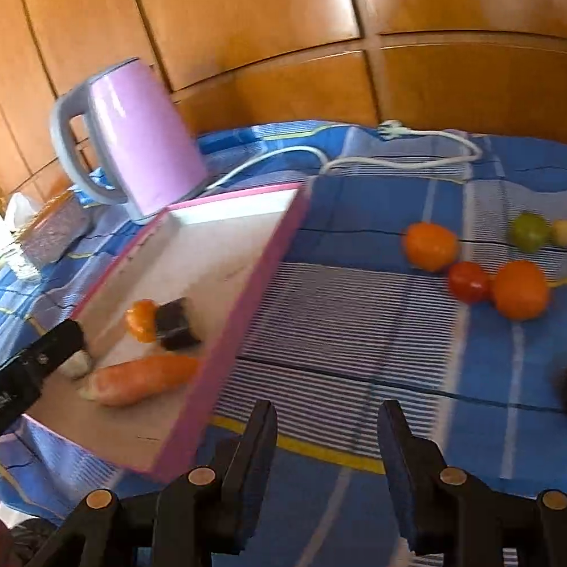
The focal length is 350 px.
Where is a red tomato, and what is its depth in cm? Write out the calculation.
Pixel: (468, 281)
Edges: (469, 261), (469, 303)
Span in the image = 303 - 261 = 42 px
Real span ≈ 2.8 cm
Distance from the camera = focal length · real span / span in the image = 350 · 2.8 / 42 = 23.3 cm
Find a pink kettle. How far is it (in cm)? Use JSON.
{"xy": [149, 155], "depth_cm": 39.5}
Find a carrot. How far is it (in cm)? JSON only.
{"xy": [123, 384], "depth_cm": 20.7}
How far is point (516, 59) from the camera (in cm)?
33.4
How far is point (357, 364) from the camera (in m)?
0.209
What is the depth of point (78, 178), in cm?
34.6
